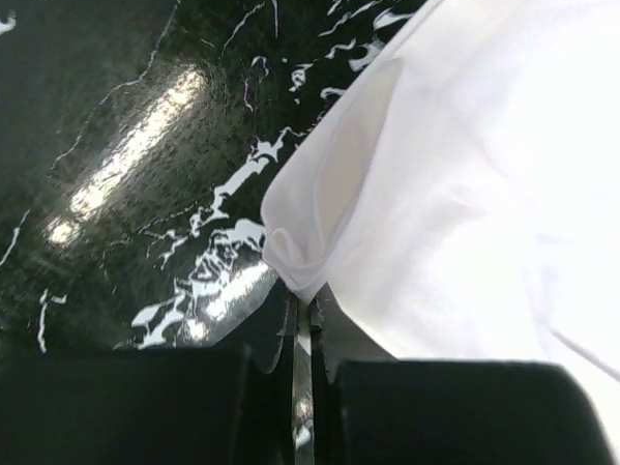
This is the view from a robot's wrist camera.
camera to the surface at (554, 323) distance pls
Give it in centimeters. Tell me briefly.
It's 17.8 cm away.
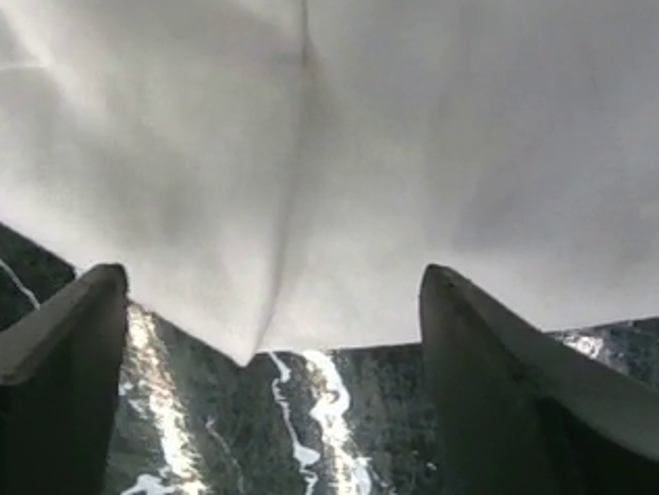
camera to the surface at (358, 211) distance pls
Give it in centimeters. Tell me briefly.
It's 16.9 cm away.
